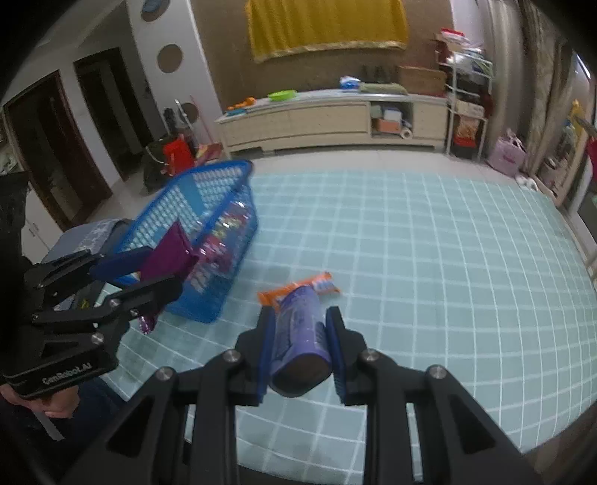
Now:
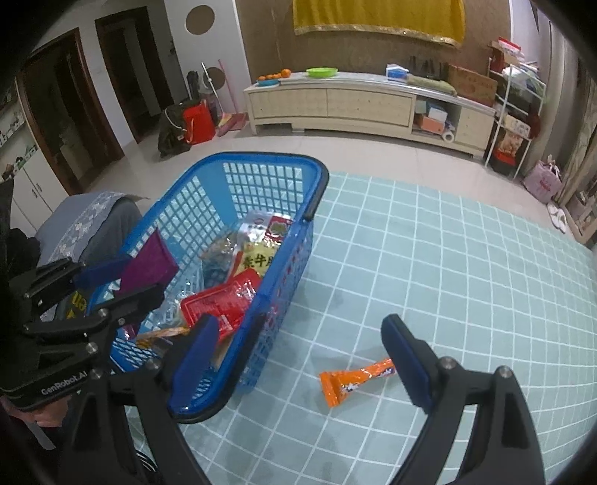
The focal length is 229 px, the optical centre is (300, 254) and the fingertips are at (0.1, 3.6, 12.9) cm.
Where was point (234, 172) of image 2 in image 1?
[200, 179]
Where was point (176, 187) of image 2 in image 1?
[159, 196]
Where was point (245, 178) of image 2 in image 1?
[208, 183]
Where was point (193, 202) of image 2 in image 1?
[174, 204]
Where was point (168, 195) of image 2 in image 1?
[153, 203]
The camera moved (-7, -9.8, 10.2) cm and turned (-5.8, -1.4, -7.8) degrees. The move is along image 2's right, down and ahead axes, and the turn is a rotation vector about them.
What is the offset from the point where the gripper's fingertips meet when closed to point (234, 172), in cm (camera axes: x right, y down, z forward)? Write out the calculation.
Match in image 1: (200, 179)
Lens distortion: too large to triangulate
Depth by eye: about 27.2 cm
Right of the camera: about -8.5 cm
Down from the camera: about -10.5 cm
From the fingertips = (right, down, depth) - fingertips = (-8.5, -10.5, 27.2) - (0.1, 3.6, 12.9) = (-8.6, -14.1, 14.3) cm
Would the fingertips close on that exact spot? no
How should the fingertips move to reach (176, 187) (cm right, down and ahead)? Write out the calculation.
Match in image 1: (159, 196)
Lens distortion: too large to triangulate
Depth by eye: about 23.6 cm
Right of the camera: about -14.8 cm
Down from the camera: about -7.9 cm
From the fingertips = (right, down, depth) - fingertips = (-14.8, -7.9, 23.6) - (0.1, 3.6, 12.9) = (-14.9, -11.5, 10.7) cm
Would the fingertips close on that exact spot? no
